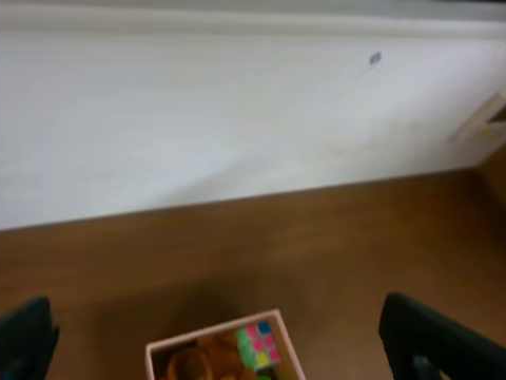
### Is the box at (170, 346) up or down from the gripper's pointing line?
down

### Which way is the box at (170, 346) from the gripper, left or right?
left

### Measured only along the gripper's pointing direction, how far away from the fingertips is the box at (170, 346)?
237 mm

